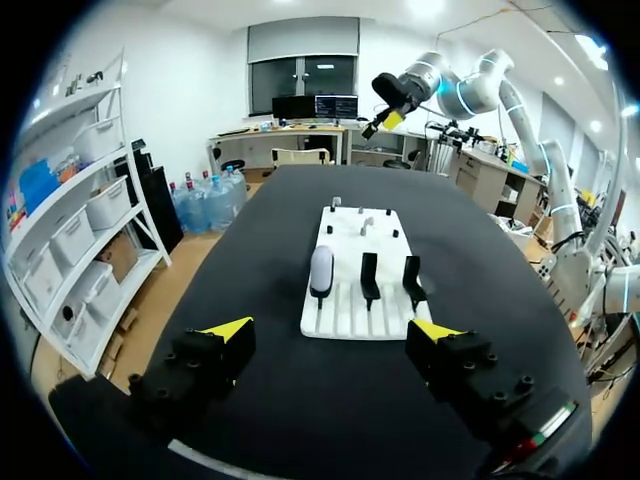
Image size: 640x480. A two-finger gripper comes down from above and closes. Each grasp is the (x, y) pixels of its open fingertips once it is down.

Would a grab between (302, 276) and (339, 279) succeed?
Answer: Yes

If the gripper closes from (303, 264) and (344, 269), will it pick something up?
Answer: Yes

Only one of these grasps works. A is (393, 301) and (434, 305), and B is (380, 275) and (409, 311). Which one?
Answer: A

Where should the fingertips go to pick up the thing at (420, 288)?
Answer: [[400, 268], [422, 312]]

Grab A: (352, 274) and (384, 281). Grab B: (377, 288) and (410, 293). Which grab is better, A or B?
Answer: A

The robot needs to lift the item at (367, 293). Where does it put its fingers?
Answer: [[352, 286], [384, 286]]

